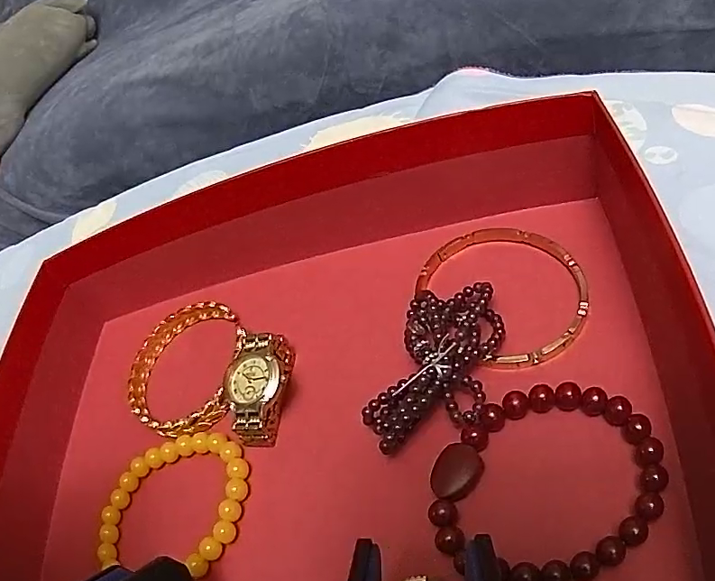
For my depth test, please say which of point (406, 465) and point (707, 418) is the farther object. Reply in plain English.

Point (406, 465) is further.

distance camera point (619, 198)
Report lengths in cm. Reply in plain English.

Close to 16.3 cm.

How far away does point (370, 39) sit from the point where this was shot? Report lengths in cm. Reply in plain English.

It's about 65.0 cm away.

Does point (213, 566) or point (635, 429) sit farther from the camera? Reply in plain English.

It's point (213, 566).

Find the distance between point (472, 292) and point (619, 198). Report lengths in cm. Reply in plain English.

5.7 cm

